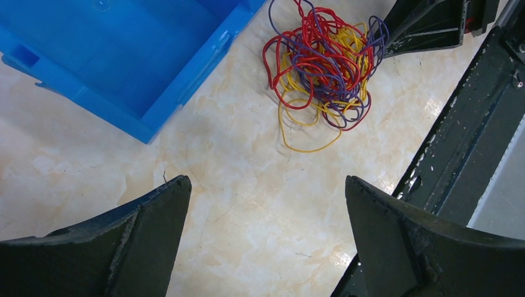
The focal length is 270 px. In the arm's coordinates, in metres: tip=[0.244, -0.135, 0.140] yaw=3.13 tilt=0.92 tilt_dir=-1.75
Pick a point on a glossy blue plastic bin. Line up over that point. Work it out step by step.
Glossy blue plastic bin: at (124, 55)
Going straight down, the gripper lands at: (238, 170)
Error right in the image ~ -0.108 m
Error up in the image ~ 0.108 m
Image right, in the arm's axes = (cos(yaw), sin(yaw)) = (cos(3.13), sin(3.13)) = (-1.000, 0.012)
Image up, in the arm's axes = (-sin(yaw), cos(yaw)) = (-0.012, -1.000)
Move = error right * image right + error up * image up = -0.108 * (-1.000, 0.012) + 0.108 * (-0.012, -1.000) = (0.107, -0.109) m
New position = tip + move = (0.244, -0.135) + (0.107, -0.109) = (0.351, -0.244) m
Length of the move = sqrt(0.107**2 + (-0.109)**2) = 0.153 m
Lined up to begin with (within 0.02 m)? 0.153 >= 0.02, so no
